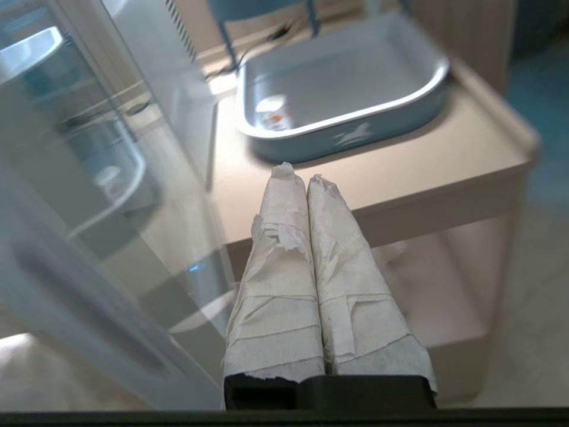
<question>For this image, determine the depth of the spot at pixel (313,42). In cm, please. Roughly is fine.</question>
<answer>82 centimeters.</answer>
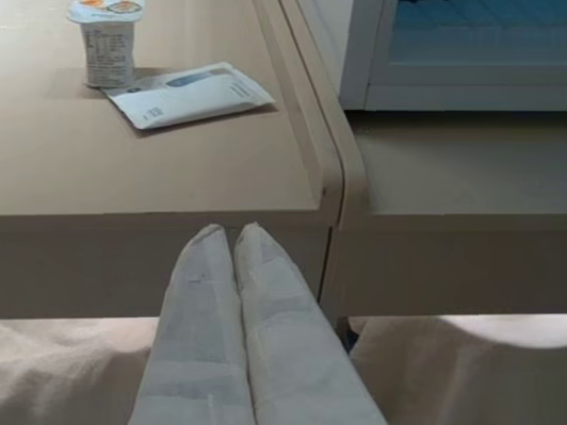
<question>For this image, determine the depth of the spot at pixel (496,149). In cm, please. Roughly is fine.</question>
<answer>56 centimeters.</answer>
